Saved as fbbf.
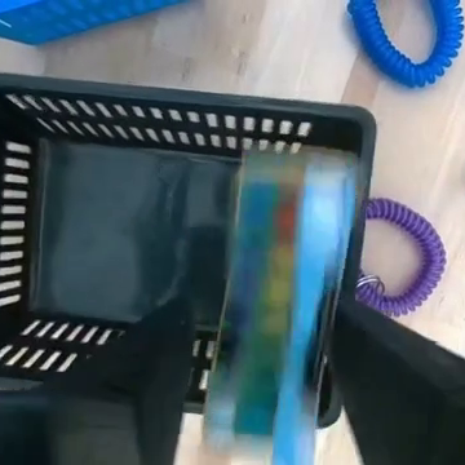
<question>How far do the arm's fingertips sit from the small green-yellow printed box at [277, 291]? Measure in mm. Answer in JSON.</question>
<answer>{"estimate_mm": 23}</answer>
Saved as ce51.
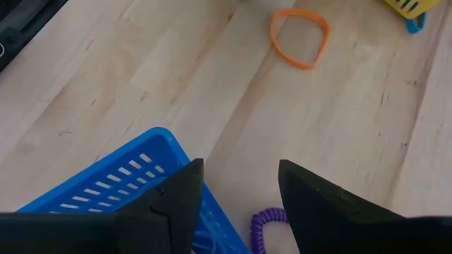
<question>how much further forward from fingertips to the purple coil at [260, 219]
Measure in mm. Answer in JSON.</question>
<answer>{"estimate_mm": 35}</answer>
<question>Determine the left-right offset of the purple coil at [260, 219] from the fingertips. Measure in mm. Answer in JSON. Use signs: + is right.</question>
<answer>{"right_mm": 15}</answer>
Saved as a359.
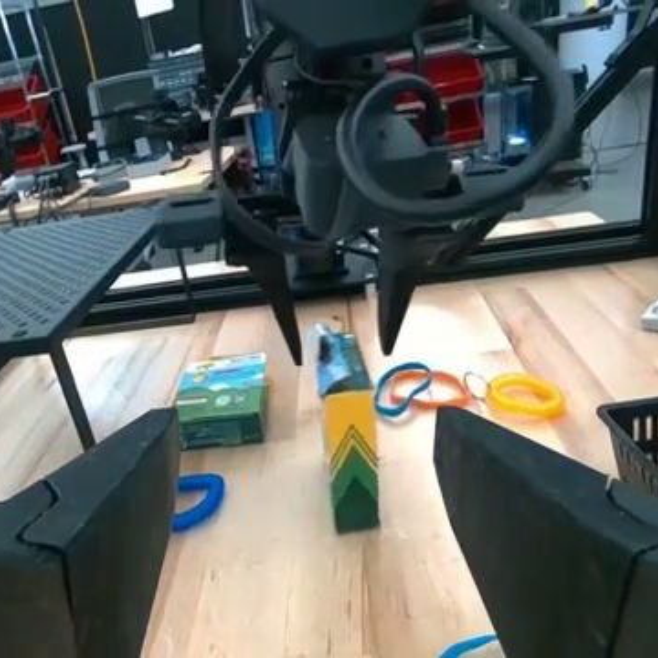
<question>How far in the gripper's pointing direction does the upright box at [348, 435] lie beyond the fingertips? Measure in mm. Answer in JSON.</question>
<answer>{"estimate_mm": 187}</answer>
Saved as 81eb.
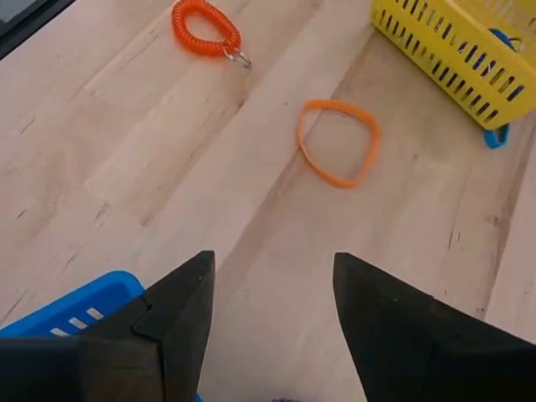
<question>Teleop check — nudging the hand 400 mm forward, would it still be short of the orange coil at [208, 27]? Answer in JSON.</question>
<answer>{"estimate": false}</answer>
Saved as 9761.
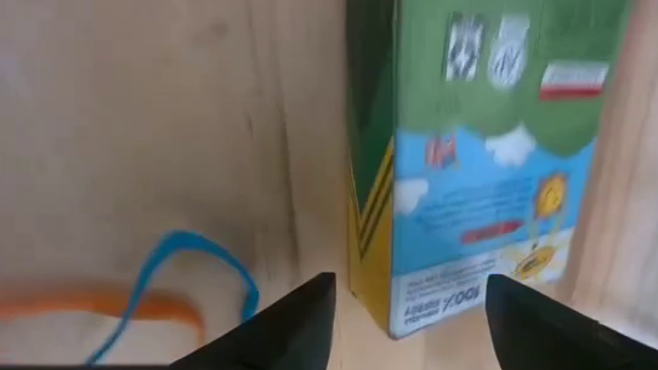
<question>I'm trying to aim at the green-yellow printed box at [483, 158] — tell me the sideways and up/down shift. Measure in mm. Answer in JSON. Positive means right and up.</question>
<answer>{"right_mm": 15, "up_mm": 35}</answer>
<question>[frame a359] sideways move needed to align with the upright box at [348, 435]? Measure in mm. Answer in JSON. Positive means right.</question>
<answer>{"right_mm": 38}</answer>
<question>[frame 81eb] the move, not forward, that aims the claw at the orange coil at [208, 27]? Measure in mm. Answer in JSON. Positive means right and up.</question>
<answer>{"right_mm": -40, "up_mm": 83}</answer>
